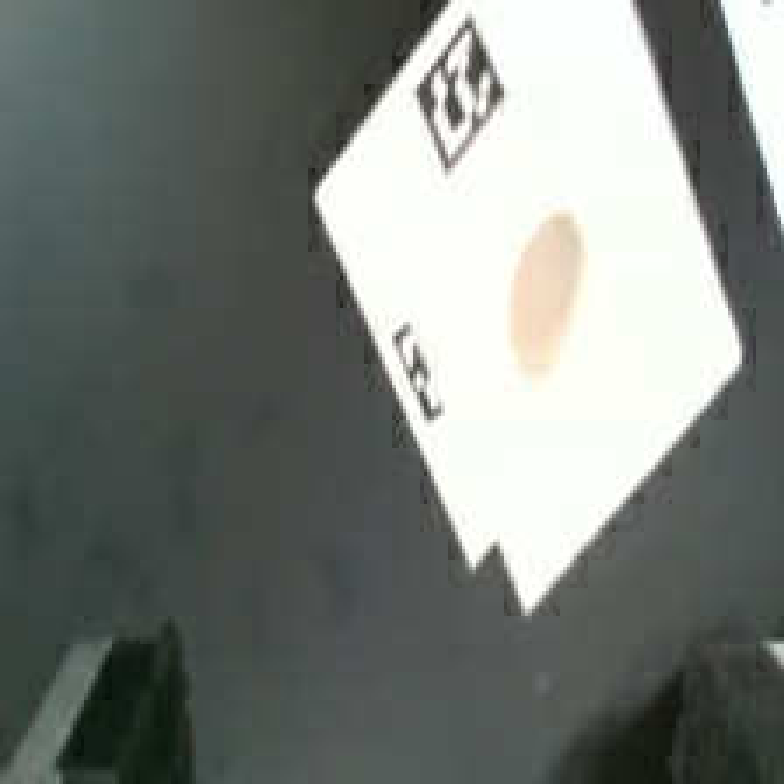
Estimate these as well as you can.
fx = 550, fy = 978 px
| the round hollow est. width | 0.021 metres |
